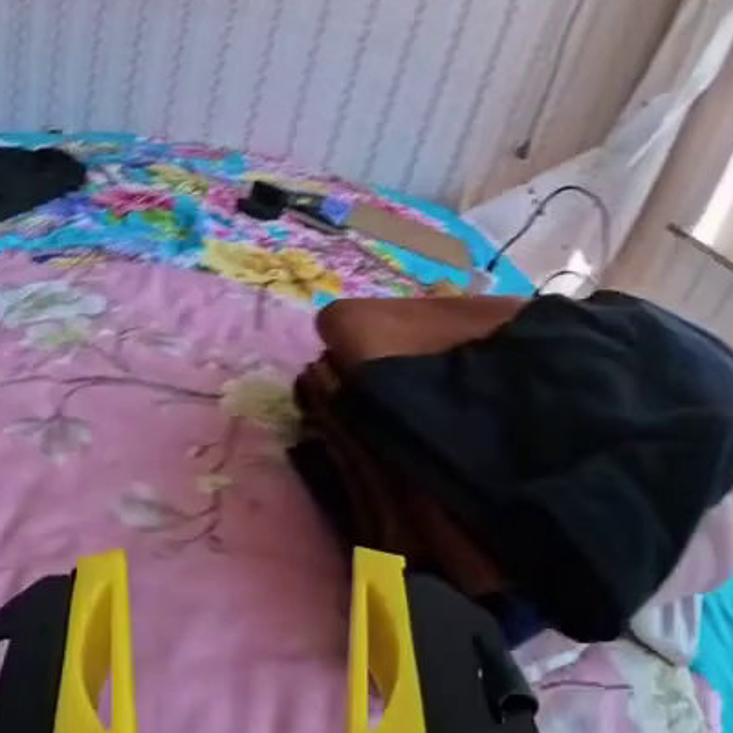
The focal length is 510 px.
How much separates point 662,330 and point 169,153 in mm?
1470

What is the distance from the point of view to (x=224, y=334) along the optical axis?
579 millimetres

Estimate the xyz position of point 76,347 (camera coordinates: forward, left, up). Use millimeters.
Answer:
(465, 279, 34)

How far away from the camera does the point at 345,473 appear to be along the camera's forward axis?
0.38 m

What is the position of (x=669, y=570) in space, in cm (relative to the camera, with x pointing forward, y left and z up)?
(25.7, -17.7, -9.7)

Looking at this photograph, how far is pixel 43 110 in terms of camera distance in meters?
1.55

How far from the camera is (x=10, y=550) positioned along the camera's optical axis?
26.2cm

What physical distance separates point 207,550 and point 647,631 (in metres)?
0.39

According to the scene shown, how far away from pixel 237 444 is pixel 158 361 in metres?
0.13

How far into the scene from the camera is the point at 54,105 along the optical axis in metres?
1.55

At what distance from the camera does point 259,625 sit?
0.29 metres

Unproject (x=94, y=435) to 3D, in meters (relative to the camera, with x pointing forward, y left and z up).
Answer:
(0.378, 0.217, -0.045)

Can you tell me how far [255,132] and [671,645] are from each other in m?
1.80

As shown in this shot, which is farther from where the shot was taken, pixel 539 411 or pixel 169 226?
pixel 169 226

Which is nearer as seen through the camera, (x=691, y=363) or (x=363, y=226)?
(x=691, y=363)

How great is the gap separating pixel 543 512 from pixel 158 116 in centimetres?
184.4

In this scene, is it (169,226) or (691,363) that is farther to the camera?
(169,226)

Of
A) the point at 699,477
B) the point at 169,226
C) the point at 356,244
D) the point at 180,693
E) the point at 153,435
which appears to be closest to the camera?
the point at 180,693

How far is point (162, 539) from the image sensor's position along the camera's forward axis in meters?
0.32

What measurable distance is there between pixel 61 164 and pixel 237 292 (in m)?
0.63

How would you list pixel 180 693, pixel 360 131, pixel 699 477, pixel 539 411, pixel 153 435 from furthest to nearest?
pixel 360 131, pixel 153 435, pixel 539 411, pixel 699 477, pixel 180 693

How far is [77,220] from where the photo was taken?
83.2 centimetres

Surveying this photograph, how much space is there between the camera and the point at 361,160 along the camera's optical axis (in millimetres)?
1831
